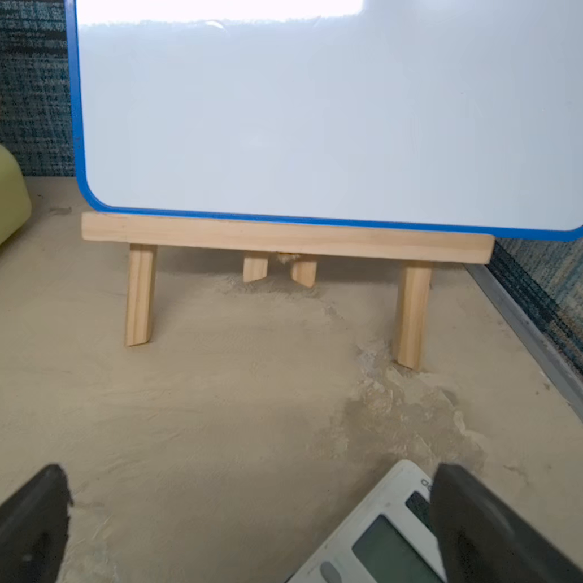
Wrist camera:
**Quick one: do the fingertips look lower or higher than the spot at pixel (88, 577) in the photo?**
Higher.

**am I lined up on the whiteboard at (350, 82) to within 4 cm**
No.

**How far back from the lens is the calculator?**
About 16.3 cm.

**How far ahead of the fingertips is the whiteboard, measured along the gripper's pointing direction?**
About 16.0 cm.

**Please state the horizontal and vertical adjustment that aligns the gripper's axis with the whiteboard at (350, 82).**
5.0 cm right and 8.2 cm up.

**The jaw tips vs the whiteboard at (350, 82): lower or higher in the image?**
Lower.

